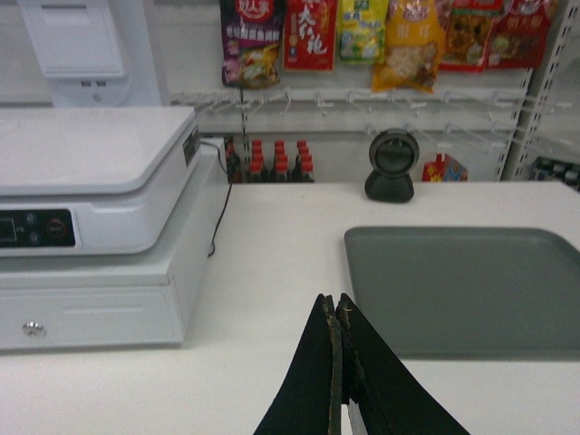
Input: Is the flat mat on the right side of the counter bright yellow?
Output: No, it's dark grey.
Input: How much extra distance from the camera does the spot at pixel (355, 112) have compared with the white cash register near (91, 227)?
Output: Roughly 81.5 centimetres
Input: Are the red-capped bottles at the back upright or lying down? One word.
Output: Upright
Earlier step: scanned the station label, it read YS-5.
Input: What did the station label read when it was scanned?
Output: The station label read YS-5.
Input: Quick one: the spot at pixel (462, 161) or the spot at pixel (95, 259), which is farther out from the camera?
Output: The spot at pixel (462, 161)
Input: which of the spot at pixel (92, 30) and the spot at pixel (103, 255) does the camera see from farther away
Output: The spot at pixel (92, 30)
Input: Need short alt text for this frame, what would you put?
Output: Gripper over a white shop checkout counter
